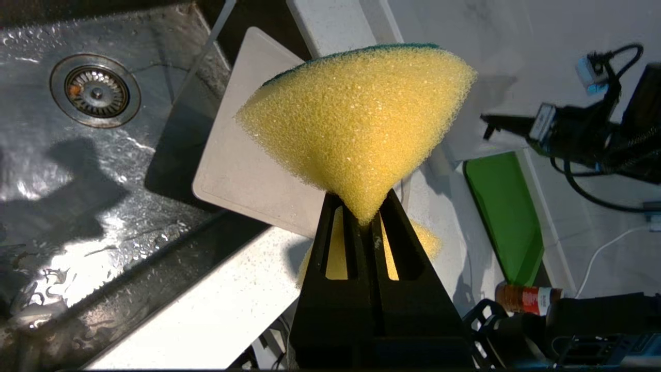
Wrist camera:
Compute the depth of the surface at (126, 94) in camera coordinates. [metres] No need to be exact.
0.54
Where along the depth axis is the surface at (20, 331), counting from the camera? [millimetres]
419
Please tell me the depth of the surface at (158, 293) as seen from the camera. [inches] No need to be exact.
20
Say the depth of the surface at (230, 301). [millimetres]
391
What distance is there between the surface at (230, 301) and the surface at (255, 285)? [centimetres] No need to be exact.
4
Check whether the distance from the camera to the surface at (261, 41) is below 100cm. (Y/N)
Y
